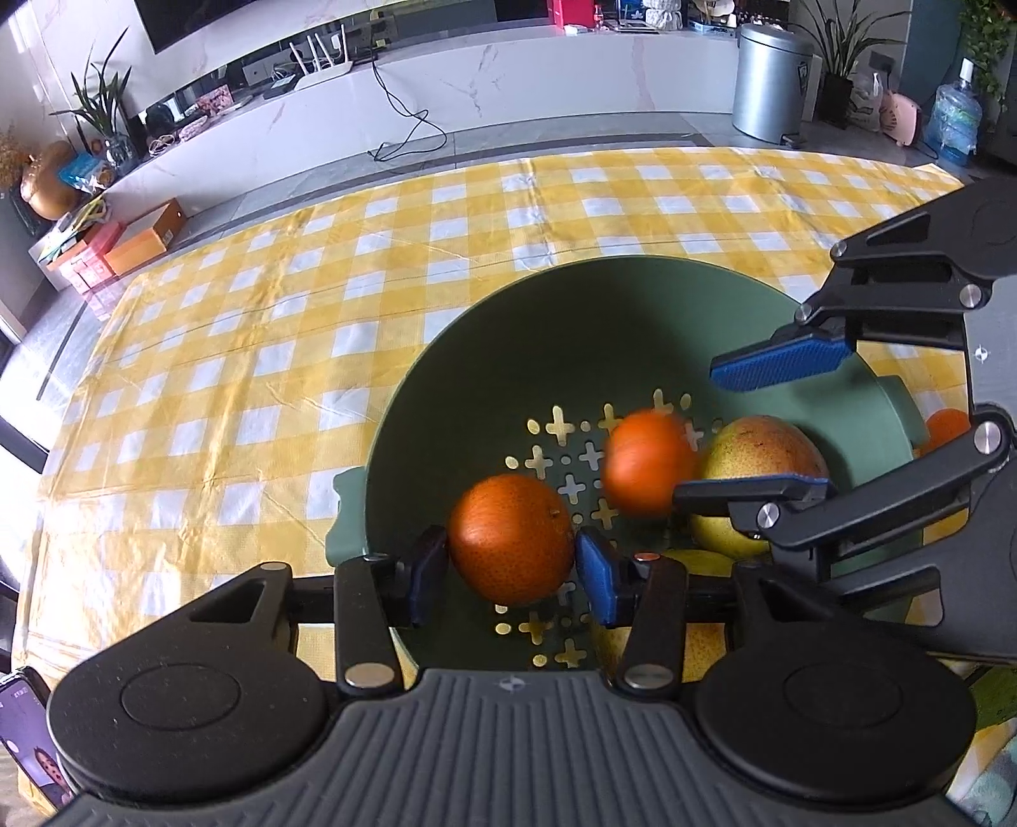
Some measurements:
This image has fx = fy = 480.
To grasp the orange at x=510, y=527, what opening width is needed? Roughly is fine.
40 mm
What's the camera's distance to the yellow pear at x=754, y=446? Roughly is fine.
165 mm
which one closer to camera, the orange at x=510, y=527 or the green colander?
the orange
